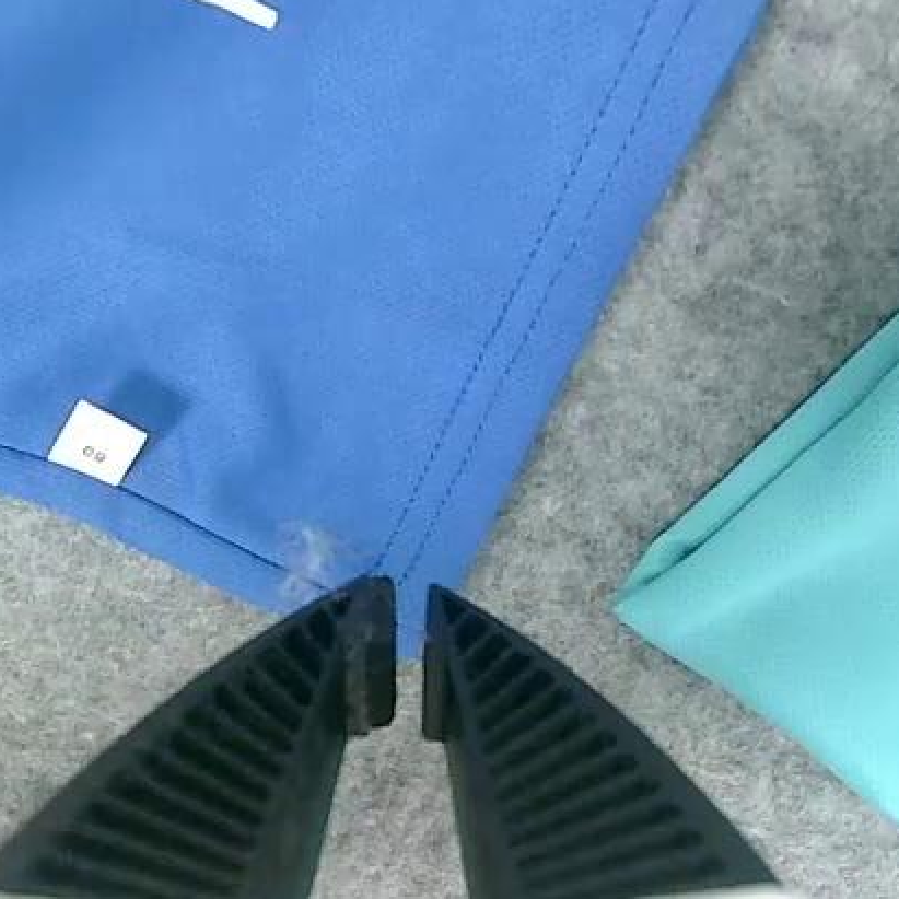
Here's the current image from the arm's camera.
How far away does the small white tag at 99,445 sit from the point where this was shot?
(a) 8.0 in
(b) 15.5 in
(a)
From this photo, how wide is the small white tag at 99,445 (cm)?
1.5 cm
